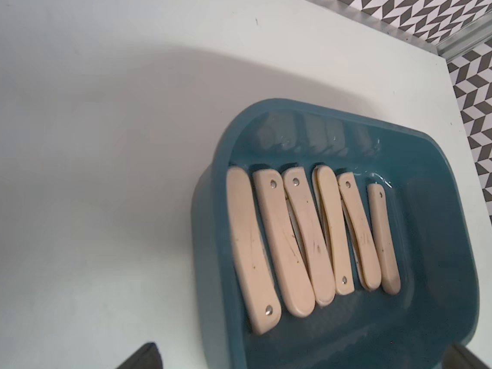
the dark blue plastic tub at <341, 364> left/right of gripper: right
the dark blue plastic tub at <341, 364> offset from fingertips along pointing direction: 72 mm
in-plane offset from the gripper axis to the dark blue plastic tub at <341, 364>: 37 mm to the right, 117 mm down
